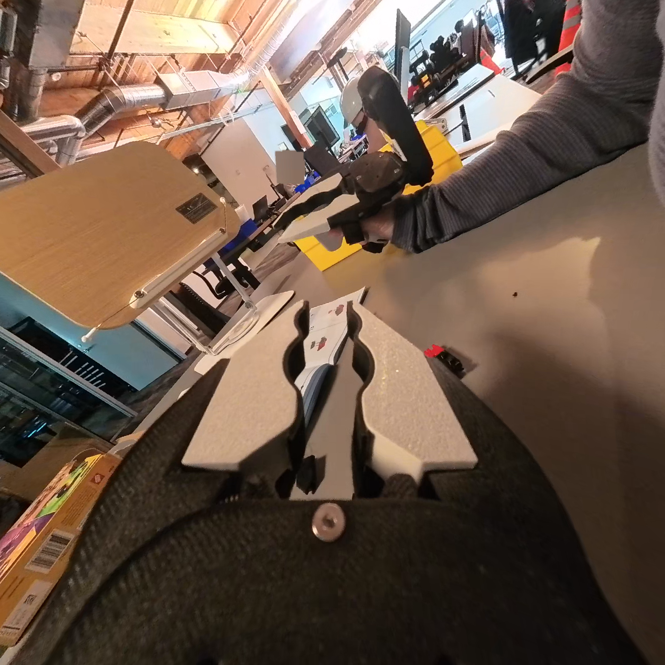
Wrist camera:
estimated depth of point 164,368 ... 410 cm
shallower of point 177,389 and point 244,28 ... point 177,389
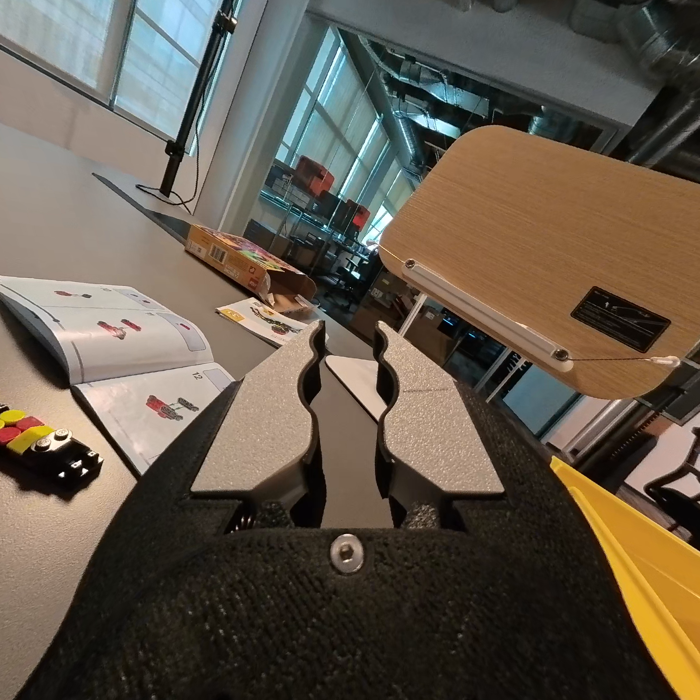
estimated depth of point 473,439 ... 8 cm
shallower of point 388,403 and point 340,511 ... point 388,403
